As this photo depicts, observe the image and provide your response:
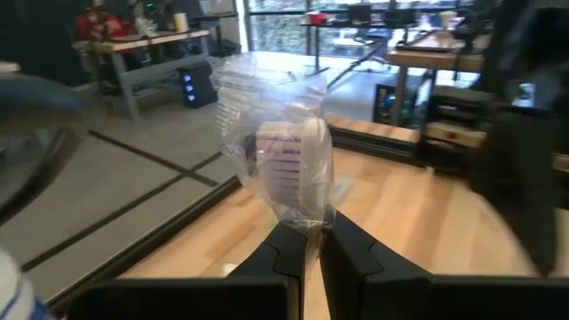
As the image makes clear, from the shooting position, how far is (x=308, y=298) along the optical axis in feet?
1.180

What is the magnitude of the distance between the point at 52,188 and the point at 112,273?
240.6cm

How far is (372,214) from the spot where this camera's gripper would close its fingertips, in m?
0.410

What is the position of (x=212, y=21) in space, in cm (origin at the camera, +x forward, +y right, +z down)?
(392.4, -100.5, -193.2)

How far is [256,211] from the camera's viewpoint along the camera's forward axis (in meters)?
0.515

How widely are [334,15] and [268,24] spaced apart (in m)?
1.558

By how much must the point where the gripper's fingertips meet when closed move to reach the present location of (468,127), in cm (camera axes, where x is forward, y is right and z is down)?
(7.7, 10.9, -4.2)

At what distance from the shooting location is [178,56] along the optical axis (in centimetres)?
359.8

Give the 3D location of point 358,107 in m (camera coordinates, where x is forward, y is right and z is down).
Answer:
(3.125, 0.786, -0.604)

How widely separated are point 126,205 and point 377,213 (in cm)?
195.5

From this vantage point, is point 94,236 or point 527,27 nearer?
point 527,27

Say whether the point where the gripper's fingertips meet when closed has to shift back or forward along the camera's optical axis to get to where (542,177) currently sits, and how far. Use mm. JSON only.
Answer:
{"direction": "forward", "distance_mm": 32}

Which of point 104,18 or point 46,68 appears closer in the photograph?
point 104,18

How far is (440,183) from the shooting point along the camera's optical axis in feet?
1.825

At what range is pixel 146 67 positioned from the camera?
3193 mm

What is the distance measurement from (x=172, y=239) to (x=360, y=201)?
327mm

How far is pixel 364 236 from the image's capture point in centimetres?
7.8

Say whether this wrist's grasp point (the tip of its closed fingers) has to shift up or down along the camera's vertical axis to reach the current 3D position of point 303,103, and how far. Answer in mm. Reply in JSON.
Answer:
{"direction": "up", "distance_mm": 37}

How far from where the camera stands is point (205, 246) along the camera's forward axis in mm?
445

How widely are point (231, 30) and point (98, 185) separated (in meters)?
3.690

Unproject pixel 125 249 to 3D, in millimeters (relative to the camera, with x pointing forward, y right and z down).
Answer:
(422, -237, 128)

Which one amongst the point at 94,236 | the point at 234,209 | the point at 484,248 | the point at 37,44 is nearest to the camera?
the point at 484,248

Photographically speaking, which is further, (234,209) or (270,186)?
(234,209)

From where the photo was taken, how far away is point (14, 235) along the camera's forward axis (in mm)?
1766

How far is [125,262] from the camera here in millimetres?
408

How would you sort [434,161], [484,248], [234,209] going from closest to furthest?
[434,161], [484,248], [234,209]

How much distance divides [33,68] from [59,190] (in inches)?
95.11
